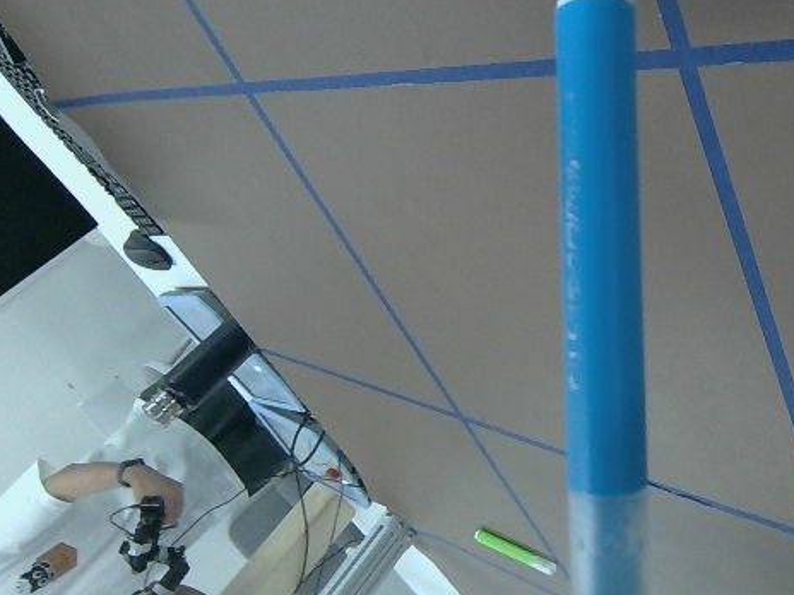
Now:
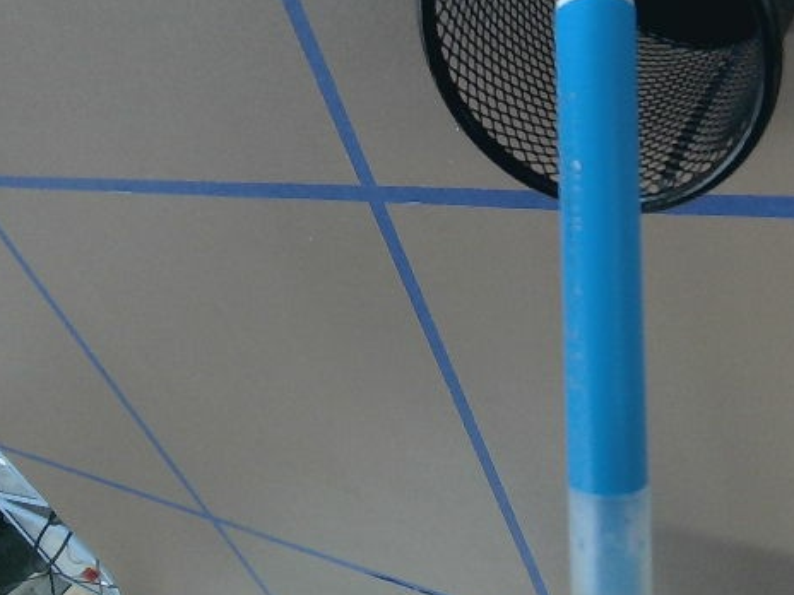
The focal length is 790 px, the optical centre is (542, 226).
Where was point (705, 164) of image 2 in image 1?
out of view
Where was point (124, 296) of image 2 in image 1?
[395, 195]
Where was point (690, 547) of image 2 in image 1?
out of view
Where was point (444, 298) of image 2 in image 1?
[755, 173]
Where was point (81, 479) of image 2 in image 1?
[337, 380]
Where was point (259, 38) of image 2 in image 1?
out of view
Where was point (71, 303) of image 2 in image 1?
[342, 206]
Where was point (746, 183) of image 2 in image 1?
out of view
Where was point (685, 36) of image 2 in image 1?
out of view
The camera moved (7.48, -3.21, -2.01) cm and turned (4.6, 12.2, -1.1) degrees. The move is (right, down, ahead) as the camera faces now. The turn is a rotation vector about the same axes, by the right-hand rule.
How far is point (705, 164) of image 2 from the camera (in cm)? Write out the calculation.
Same point in image 1: out of view, so can't triangulate
Depth ≈ 19.8 cm
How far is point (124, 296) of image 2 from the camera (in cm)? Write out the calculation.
Same point in image 1: (395, 195)
Lens distortion: small
Corrected for the turn = (395, 195) rotated by (-4.6, -12.2, 1.1) degrees = (211, 254)
Shift in x = 211 - 124 = 87 px
Pixels from centre = 211 - 542 = -331 px
Depth = (focal length × move right - pixels from centre × move ahead) / shift = (790 × 7.48 - (-331) × (-2.01)) / 87 = (5909.2 - 665.31) / 87 = 5243.89 / 87 = 60.3 cm
